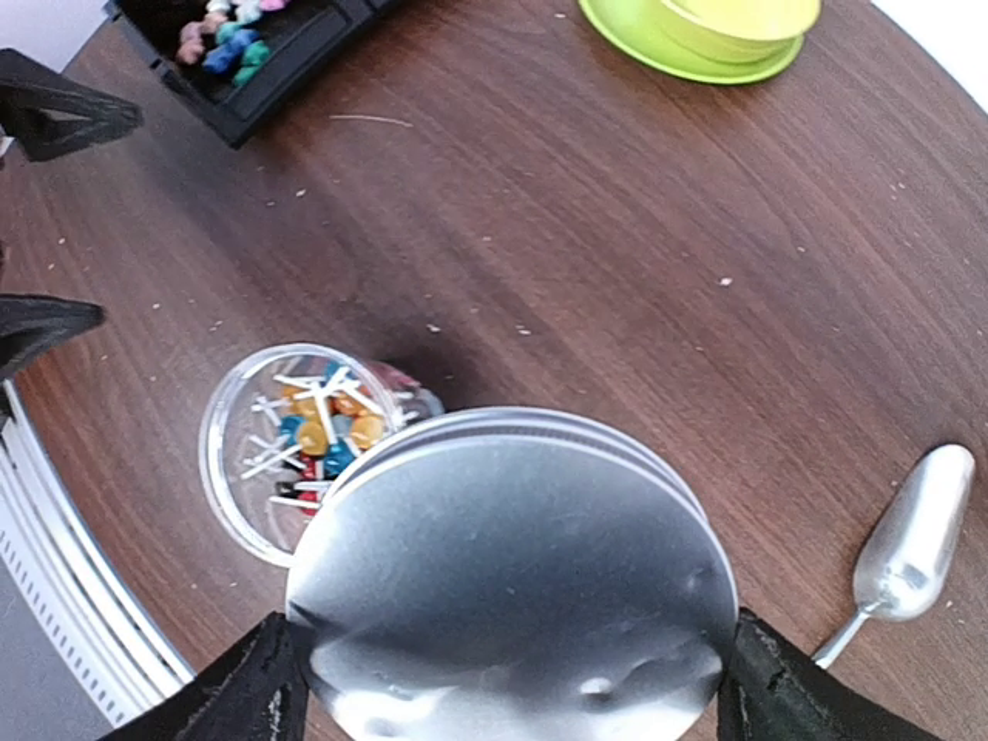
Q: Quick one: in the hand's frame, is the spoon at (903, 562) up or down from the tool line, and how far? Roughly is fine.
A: down 4 in
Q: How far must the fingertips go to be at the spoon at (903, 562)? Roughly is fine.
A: about 10 in
